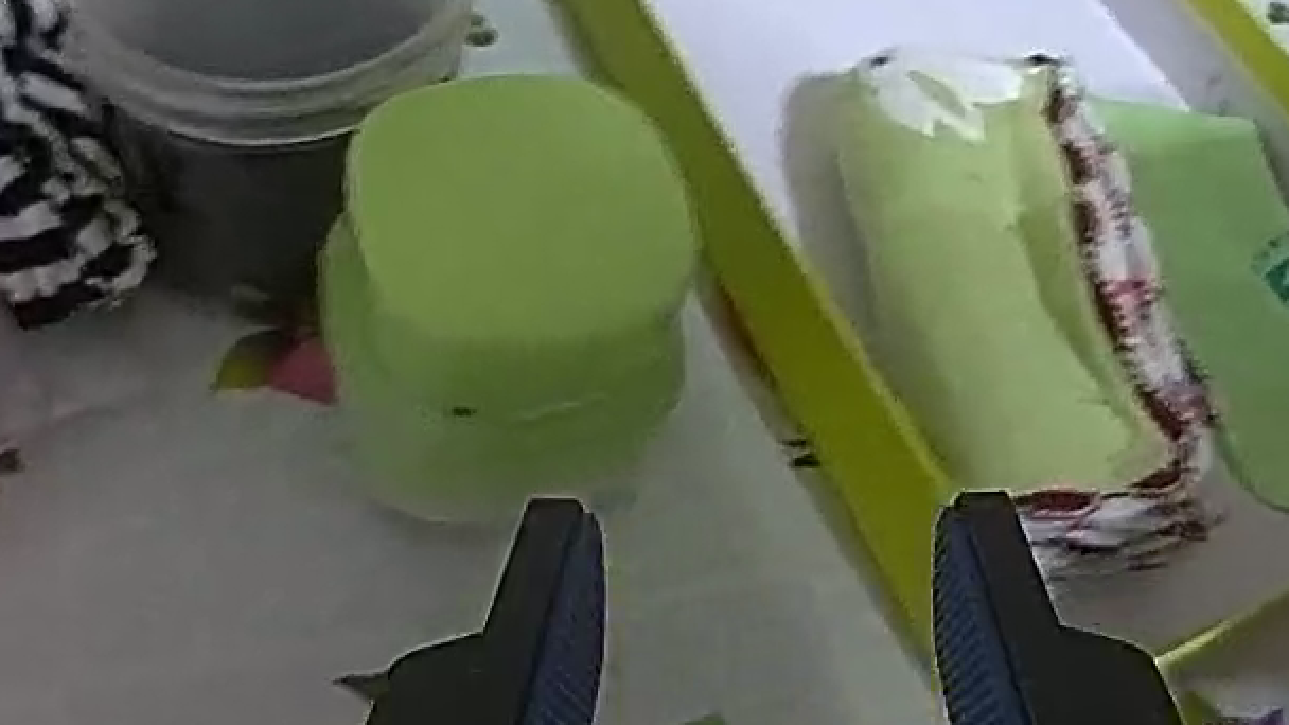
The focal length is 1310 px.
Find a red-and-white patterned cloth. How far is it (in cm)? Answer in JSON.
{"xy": [1114, 240], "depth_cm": 23.2}
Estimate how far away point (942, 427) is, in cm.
21.1
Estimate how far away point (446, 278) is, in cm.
16.9
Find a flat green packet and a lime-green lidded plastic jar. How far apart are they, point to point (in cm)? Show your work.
Flat green packet: at (1273, 325), depth ≈ 27.3 cm
Lime-green lidded plastic jar: at (509, 304), depth ≈ 17.0 cm
Difference across the image ≈ 14.7 cm
Depth difference = 27.3 - 17.0 = 10.3 cm
Straight-line distance = sqrt(difference across the image^2 + depth difference^2) = sqrt(14.7^2 + 10.3^2) = 17.9 cm
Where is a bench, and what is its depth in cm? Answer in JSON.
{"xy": [128, 668], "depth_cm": 17.6}
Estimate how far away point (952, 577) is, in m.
0.11
